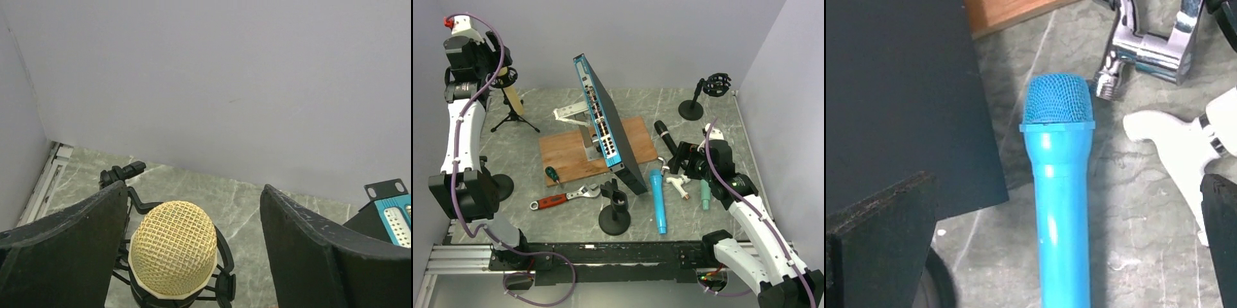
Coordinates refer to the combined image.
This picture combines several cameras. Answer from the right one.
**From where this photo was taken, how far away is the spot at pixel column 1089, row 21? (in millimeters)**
310 mm

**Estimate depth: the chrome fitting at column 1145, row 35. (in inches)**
11 in

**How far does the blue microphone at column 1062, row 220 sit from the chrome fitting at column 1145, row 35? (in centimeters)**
13 cm

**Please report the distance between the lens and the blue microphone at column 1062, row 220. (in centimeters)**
29 cm

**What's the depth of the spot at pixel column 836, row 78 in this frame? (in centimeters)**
25 cm

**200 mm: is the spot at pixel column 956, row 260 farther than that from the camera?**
yes

